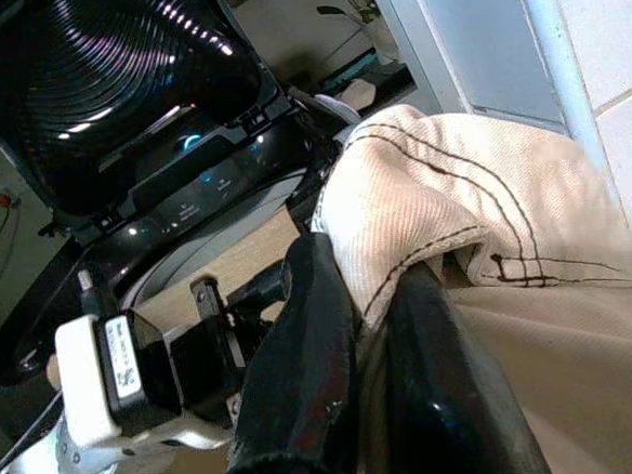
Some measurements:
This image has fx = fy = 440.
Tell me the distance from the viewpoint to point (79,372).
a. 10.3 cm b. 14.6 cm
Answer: b.
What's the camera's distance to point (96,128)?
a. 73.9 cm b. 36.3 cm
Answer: a.
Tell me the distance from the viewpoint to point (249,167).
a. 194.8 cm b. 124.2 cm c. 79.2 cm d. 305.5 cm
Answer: c.
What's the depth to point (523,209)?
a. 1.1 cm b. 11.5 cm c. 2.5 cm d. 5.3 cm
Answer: b.
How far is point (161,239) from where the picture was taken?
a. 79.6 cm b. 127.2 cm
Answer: a.
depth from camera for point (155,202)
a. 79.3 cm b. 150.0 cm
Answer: a.
